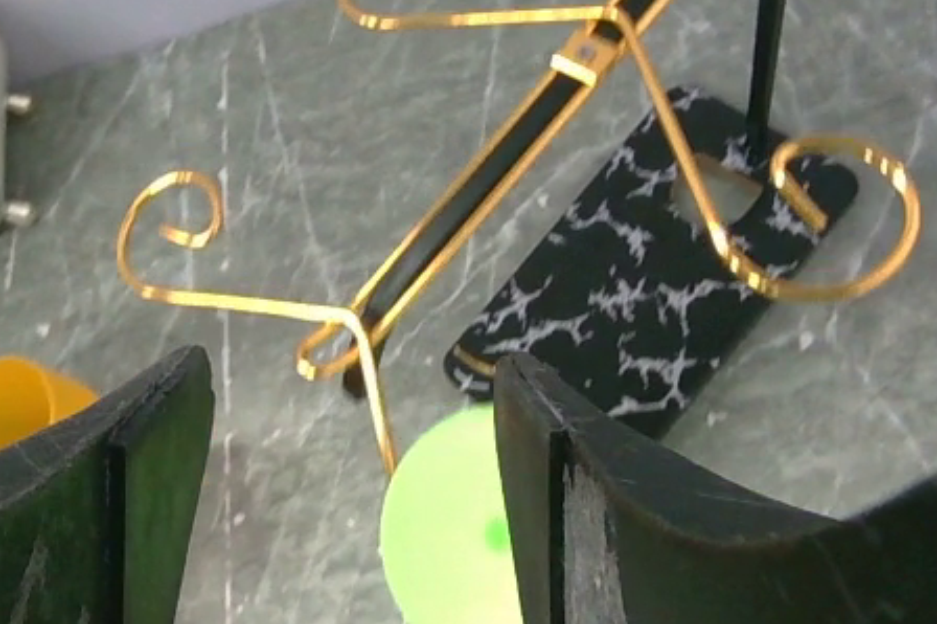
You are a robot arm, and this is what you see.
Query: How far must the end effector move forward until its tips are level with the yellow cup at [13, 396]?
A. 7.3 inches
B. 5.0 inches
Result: A.
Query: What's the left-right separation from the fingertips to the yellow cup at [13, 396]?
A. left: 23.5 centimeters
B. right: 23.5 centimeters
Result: A.
